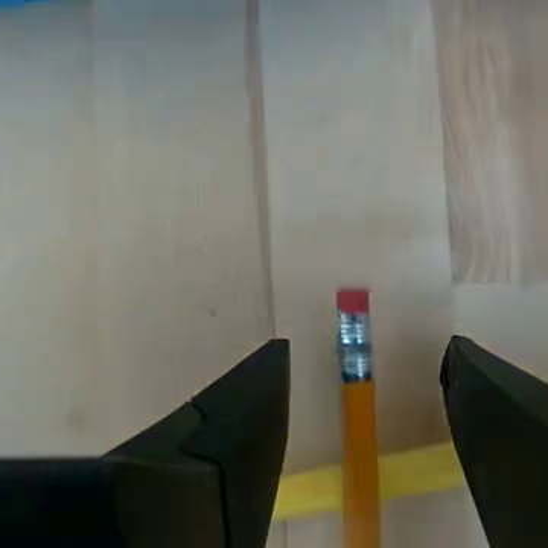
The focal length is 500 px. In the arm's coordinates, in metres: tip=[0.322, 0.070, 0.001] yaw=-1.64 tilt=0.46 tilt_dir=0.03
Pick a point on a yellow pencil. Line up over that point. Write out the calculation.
Yellow pencil: at (360, 449)
Where the gripper would land: (364, 358)
Gap right in the image ~ -0.002 m
Gap up in the image ~ -0.021 m
Image right, in the arm's axes = (cos(yaw), sin(yaw)) = (cos(-1.64), sin(-1.64)) = (-0.069, -0.998)
Image up, in the arm's axes = (-sin(yaw), cos(yaw)) = (0.998, -0.069)
Move = gap right * image right + gap up * image up = -0.002 * (-0.069, -0.998) + (-0.021) * (0.998, -0.069) = (-0.021, 0.003) m
Goal = tip + move = (0.322, 0.070) + (-0.021, 0.003) = (0.301, 0.073) m
Length of the move = sqrt((-0.021)**2 + 0.003**2) = 0.021 m
Lined up before moving (within 0.02 m)? 0.021 >= 0.02, so no
